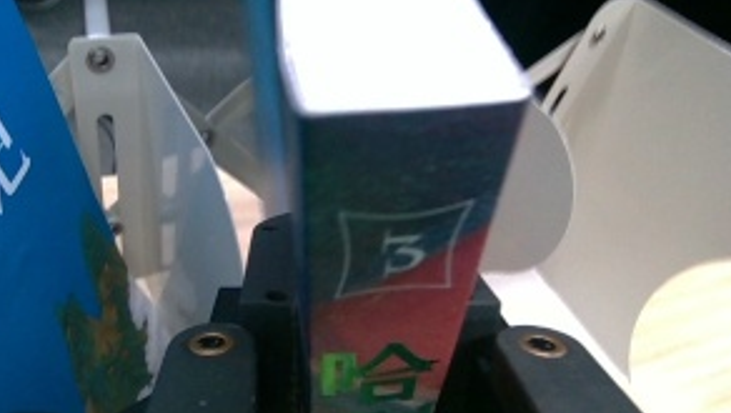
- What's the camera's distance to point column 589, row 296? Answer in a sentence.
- Point column 589, row 296 appears at a camera distance of 0.352 meters.
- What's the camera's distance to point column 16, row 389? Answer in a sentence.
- Point column 16, row 389 appears at a camera distance of 0.132 meters.
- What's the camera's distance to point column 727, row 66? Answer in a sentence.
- Point column 727, row 66 appears at a camera distance of 0.268 meters.
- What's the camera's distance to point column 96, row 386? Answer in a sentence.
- Point column 96, row 386 appears at a camera distance of 0.184 meters.
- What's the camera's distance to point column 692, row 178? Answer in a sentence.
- Point column 692, row 178 appears at a camera distance of 0.287 meters.
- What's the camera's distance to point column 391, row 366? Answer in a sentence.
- Point column 391, row 366 appears at a camera distance of 0.066 meters.
